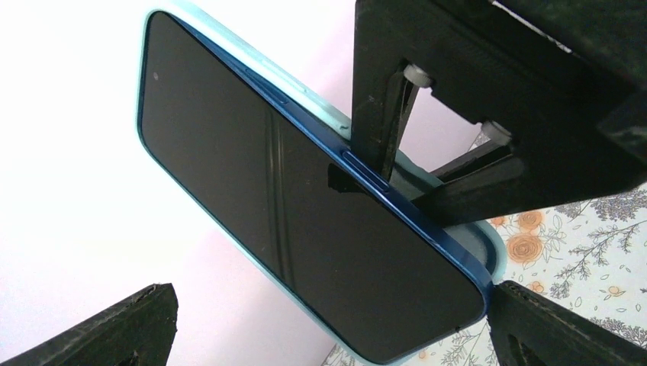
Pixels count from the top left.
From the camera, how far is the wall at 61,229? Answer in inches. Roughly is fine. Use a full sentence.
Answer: The distance between the lens and the wall at 61,229 is 12 inches.
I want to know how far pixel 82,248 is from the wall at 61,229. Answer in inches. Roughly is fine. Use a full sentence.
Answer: Going straight from pixel 82,248 to the wall at 61,229 covers 1 inch.
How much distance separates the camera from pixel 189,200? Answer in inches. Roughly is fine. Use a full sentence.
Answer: The z-distance from the camera to pixel 189,200 is 14 inches.
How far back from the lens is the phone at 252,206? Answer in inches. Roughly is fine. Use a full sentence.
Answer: The distance from the camera to the phone at 252,206 comes out to 5 inches.
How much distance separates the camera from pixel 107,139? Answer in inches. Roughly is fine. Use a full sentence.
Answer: Judging by eye, pixel 107,139 is 12 inches from the camera.
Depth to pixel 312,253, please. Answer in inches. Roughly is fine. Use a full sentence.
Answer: The distance from the camera to pixel 312,253 comes out to 5 inches.
